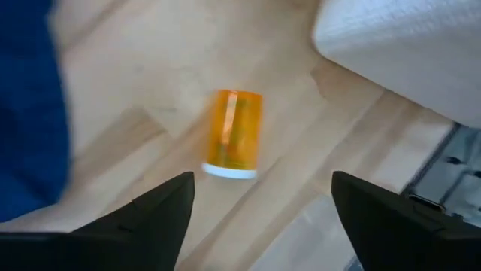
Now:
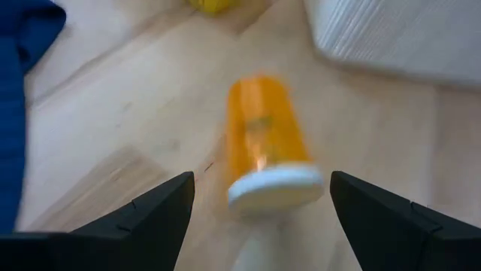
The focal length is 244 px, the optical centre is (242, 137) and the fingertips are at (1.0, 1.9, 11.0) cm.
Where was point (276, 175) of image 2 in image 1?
[231, 173]
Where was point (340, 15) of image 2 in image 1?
[338, 33]
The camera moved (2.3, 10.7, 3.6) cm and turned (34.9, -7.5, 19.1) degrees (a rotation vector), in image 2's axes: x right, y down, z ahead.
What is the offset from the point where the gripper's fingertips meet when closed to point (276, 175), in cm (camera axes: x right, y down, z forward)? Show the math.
Match in image 1: (231, 173)
Lens distortion: small
Corrected for the turn = (231, 173) rotated by (-34.9, 7.5, -19.1) degrees = (314, 360)
Disparity in y = 360 − 175 = 185 px
Pixels from centre = 360 − 137 = 223 px
Depth = (focal length × move down − pixels from centre × move ahead) ÷ disparity = (244 × 10.7 − 223 × 3.6) ÷ 185 = (2610.8 − 802.8) ÷ 185 = 1808 ÷ 185 = 9.8 cm
Right of the camera = (x − centre x) × depth ÷ focal length = (276 − 242) × 9.8 ÷ 244 = 1.4 cm
Down from the camera = (y − centre y) × depth ÷ focal length = (175 − 137) × 9.8 ÷ 244 = 1.5 cm
From the fingertips = (right, down, depth) − fingertips = (1.4, 1.5, 9.8) − (1.0, 1.9, 11.0) = (0.4, -0.4, -1.2) cm
Would closing now pinch that exact spot? yes
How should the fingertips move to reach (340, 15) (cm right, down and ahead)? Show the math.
Match in image 1: (338, 33)
Lens distortion: small
Corrected for the turn = (338, 33) rotated by (-34.9, 7.5, -19.1) degrees = (352, 155)
Disparity in y = 155 − 15 = 140 px
Pixels from centre = 155 − 137 = 18 px
Depth = (focal length × move down − pixels from centre × move ahead) ÷ disparity = (244 × 10.7 − 18 × 3.6) ÷ 140 = (2610.8 − 64.8) ÷ 140 = 2546 ÷ 140 = 18.2 cm
Right of the camera = (x − centre x) × depth ÷ focal length = (340 − 242) × 18.2 ÷ 244 = 7.3 cm
Down from the camera = (y − centre y) × depth ÷ focal length = (15 − 137) × 18.2 ÷ 244 = -9.1 cm
From the fingertips = (right, down, depth) − fingertips = (7.3, -9.1, 18.2) − (1.0, 1.9, 11.0) = (6.3, -11.0, 7.2) cm
Would closing now pinch that exact spot? no
